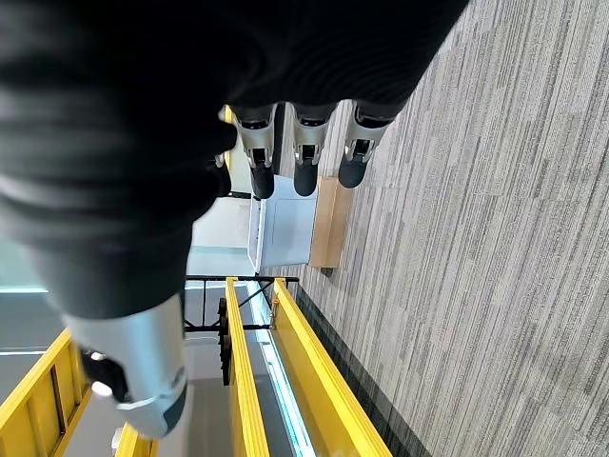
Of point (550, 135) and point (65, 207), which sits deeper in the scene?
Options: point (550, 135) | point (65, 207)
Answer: point (550, 135)
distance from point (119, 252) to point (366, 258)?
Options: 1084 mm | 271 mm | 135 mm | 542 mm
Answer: 1084 mm
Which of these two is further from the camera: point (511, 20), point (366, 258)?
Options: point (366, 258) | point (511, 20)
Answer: point (366, 258)
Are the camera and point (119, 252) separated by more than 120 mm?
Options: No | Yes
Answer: No
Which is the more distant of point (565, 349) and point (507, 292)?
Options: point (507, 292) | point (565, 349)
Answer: point (507, 292)
